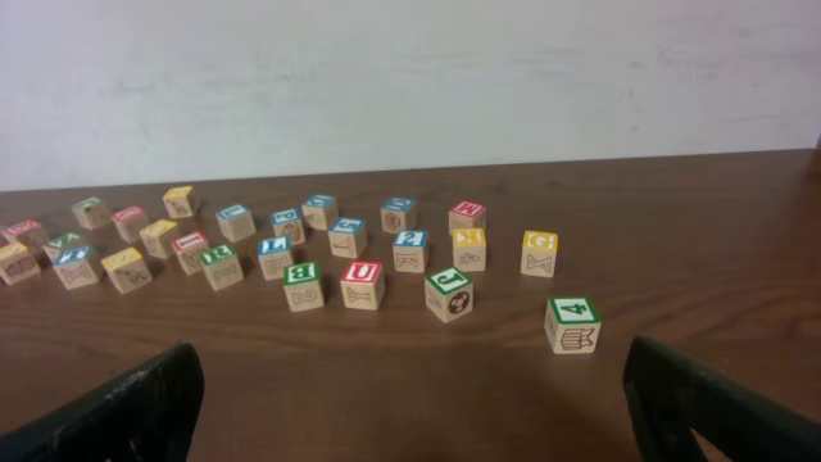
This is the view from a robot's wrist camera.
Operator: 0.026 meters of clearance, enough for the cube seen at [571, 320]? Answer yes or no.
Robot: no
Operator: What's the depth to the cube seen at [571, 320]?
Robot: 29.8 centimeters
